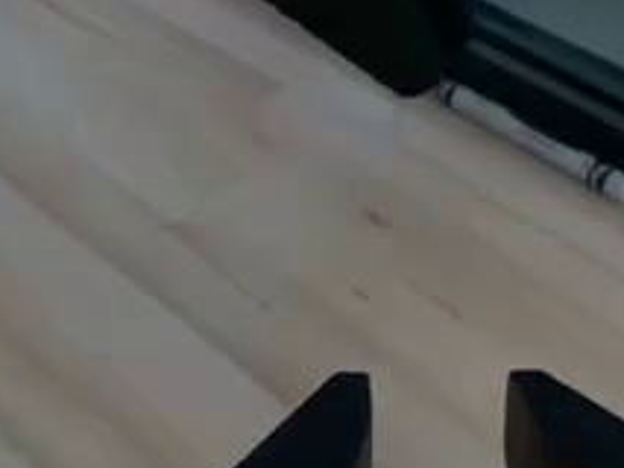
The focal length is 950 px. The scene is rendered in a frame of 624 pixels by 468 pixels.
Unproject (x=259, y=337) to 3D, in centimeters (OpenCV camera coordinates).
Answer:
(-1.4, 2.9, 26.6)

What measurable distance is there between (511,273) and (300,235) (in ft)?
0.211

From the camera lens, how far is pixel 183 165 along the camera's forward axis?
313mm

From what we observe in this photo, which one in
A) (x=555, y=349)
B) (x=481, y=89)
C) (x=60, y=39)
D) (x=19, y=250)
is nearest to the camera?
(x=555, y=349)

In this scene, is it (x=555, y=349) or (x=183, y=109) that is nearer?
(x=555, y=349)

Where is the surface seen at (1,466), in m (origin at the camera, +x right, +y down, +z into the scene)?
(-0.077, 0.058, 0.241)

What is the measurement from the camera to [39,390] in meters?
0.256

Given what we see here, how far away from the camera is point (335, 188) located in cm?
30.4

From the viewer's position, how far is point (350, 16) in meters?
0.218

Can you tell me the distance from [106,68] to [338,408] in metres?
0.276

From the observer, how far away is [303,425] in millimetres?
89

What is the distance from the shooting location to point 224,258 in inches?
11.24

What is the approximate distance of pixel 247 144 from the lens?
0.319 metres

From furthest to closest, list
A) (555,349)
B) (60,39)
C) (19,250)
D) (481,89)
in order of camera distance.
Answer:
1. (60,39)
2. (481,89)
3. (19,250)
4. (555,349)

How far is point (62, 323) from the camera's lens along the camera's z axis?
0.890ft

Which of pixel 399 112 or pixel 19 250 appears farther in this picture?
pixel 399 112

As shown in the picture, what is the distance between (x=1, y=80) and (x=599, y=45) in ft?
4.932

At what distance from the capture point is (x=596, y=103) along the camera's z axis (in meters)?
0.305

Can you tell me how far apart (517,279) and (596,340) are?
2.9cm

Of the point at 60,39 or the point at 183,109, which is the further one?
the point at 60,39

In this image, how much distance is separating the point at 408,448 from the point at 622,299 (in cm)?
8.0

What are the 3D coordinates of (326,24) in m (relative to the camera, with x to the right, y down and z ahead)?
(0.004, -0.048, 0.222)

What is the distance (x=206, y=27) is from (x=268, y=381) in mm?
160
